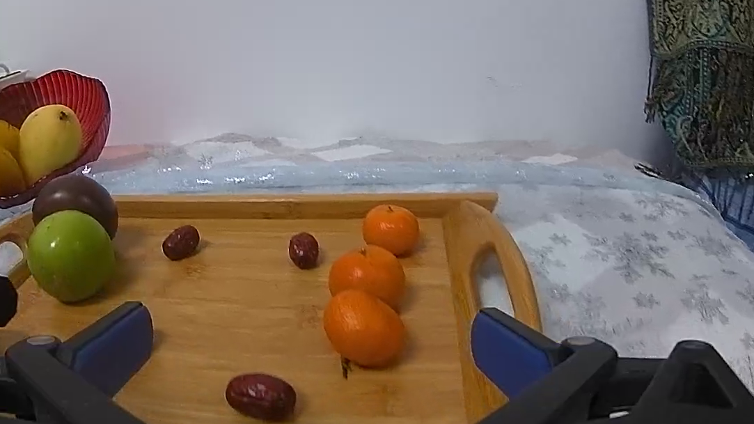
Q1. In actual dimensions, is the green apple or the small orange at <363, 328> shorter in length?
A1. The small orange.

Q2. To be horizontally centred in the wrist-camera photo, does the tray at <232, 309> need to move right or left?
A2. Right.

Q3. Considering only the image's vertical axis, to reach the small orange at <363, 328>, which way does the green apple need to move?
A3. Down.

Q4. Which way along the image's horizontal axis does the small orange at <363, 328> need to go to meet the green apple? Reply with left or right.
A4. Left.

